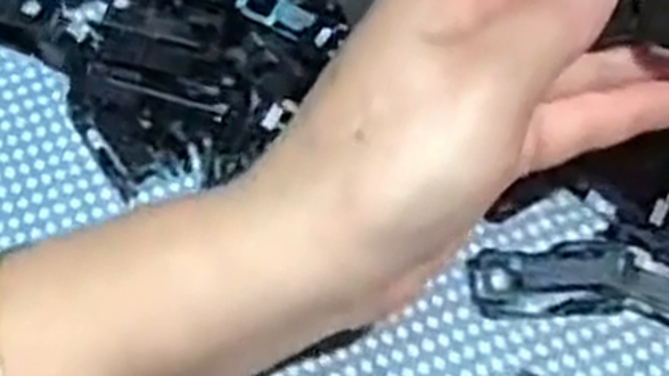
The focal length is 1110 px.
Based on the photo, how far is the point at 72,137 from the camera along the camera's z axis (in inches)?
13.45

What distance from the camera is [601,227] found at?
327 millimetres

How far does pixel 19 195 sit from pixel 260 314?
12.7 cm

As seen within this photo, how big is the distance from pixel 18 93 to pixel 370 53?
15.4 cm

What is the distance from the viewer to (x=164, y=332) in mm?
237

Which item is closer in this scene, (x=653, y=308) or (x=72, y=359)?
(x=72, y=359)

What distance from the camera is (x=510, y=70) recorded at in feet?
0.782

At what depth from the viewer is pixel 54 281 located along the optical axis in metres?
0.243

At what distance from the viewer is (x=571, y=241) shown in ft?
1.070

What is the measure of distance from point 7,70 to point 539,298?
18.0 cm

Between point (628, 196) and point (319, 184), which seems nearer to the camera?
point (319, 184)

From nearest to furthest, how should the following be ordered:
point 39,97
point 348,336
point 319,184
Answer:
point 319,184, point 348,336, point 39,97

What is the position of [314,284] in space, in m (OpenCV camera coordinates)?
(-0.004, 0.020, 0.235)

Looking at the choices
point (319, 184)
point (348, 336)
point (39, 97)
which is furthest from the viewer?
point (39, 97)

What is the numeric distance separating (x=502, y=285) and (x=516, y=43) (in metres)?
0.097

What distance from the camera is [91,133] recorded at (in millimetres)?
342

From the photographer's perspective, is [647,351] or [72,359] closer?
[72,359]

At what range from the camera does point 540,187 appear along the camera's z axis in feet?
1.090

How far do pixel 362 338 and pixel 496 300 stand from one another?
40 mm

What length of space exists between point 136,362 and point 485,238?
0.126m

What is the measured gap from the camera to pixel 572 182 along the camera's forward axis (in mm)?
334

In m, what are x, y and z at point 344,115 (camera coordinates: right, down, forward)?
(0.002, -0.015, 0.233)

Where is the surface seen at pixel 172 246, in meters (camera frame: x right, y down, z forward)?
(-0.035, 0.013, 0.241)
